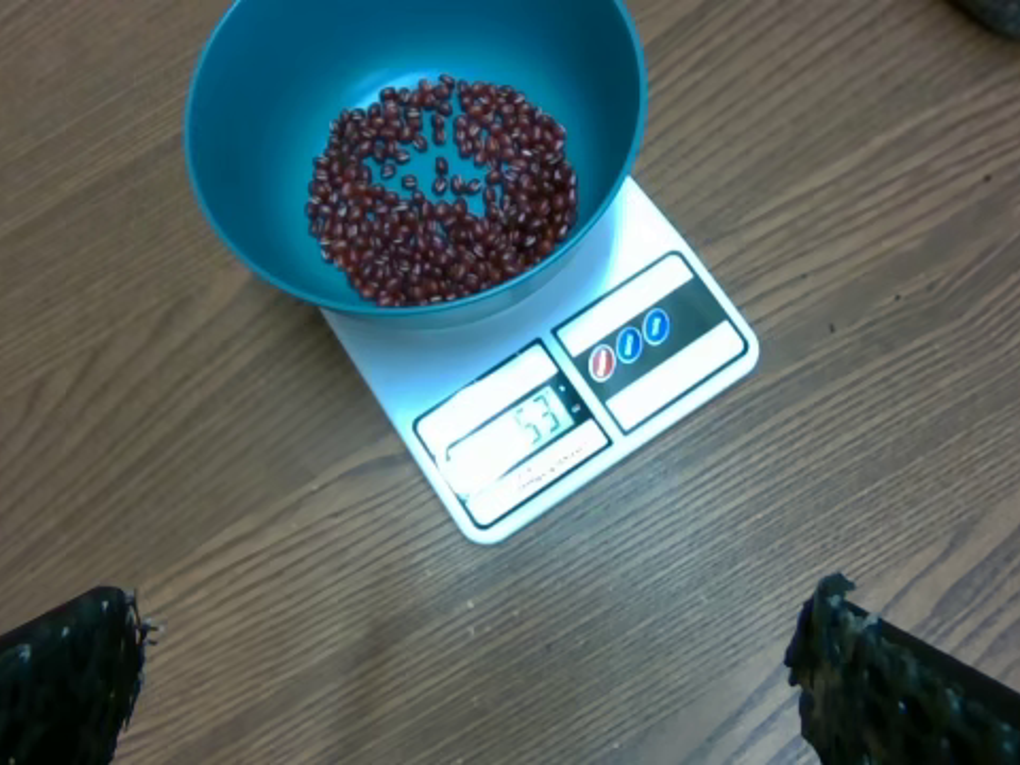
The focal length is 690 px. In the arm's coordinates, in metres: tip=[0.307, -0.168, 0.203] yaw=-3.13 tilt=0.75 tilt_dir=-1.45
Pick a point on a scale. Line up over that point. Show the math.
Scale: at (523, 394)
Spot straight below the gripper: (521, 604)
Offset right in the image: about 0.002 m
Offset up in the image: about 0.087 m
Image right, in the arm's axes = (cos(yaw), sin(yaw)) = (cos(-3.13), sin(-3.13)) = (-1.000, -0.012)
Image up, in the arm's axes = (-sin(yaw), cos(yaw)) = (0.012, -1.000)
Move = offset right * image right + offset up * image up = 0.002 * (-1.000, -0.012) + 0.087 * (0.012, -1.000) = (-0.001, -0.087) m
Goal = tip + move = (0.307, -0.168) + (-0.001, -0.087) = (0.306, -0.255) m
Distance to move = sqrt((-0.001)^2 + (-0.087)^2) = 0.087 m
Lined up to begin with (within 0.02 m)? 0.087 >= 0.02, so no
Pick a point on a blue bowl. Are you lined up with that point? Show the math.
Blue bowl: at (300, 60)
Spot straight below the gripper: (521, 604)
Offset right in the image: about -0.089 m
Offset up in the image: about 0.219 m
Image right, in the arm's axes = (cos(yaw), sin(yaw)) = (cos(-3.13), sin(-3.13)) = (-1.000, -0.012)
Image up, in the arm's axes = (-sin(yaw), cos(yaw)) = (0.012, -1.000)
Move = offset right * image right + offset up * image up = -0.089 * (-1.000, -0.012) + 0.219 * (0.012, -1.000) = (0.092, -0.218) m
Goal = tip + move = (0.307, -0.168) + (0.092, -0.218) = (0.399, -0.386) m
Distance to move = sqrt(0.092^2 + (-0.218)^2) = 0.237 m
Lined up (within 0.02 m)? 0.237 >= 0.02, so no
